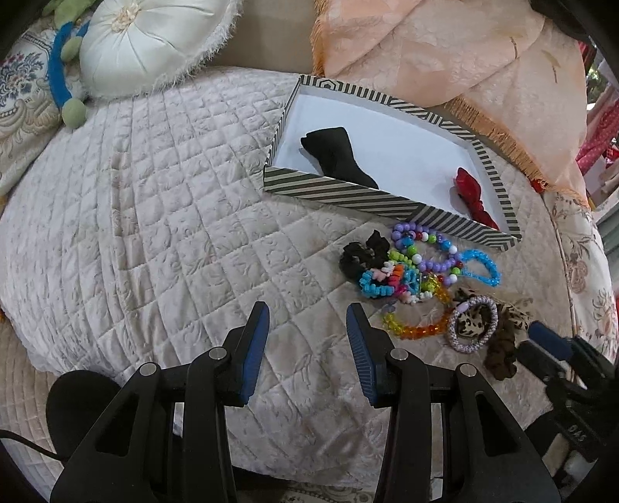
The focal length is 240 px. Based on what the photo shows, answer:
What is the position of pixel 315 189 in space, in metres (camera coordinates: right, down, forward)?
(0.009, -0.062, 0.224)

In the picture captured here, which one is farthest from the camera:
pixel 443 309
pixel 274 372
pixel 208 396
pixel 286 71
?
pixel 286 71

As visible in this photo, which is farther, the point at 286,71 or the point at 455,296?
the point at 286,71

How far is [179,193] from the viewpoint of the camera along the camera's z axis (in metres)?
0.225

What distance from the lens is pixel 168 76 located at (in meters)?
0.296

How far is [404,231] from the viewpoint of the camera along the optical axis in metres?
0.243

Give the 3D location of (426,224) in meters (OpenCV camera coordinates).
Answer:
(0.136, -0.034, 0.245)

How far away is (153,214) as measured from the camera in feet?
0.680

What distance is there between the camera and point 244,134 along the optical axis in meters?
0.281

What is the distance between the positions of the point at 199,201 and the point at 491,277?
1.181 ft

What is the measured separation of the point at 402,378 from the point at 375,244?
0.157 metres

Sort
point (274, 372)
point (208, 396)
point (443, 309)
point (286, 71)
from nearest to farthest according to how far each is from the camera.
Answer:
point (208, 396) < point (274, 372) < point (443, 309) < point (286, 71)

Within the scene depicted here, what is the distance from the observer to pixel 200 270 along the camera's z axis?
19.0 centimetres

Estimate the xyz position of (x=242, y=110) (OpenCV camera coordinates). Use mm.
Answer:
(-98, -221, 309)

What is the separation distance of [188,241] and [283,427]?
0.179m

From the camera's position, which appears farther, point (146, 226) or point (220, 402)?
point (146, 226)

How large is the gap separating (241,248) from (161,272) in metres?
0.078

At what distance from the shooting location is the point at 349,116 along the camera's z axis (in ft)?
1.079

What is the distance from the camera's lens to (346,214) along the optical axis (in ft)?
0.799

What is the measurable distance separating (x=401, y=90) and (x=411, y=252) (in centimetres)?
38.8

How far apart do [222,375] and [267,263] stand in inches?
5.41

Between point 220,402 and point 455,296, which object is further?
point 455,296

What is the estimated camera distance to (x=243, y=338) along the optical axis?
3.50 inches
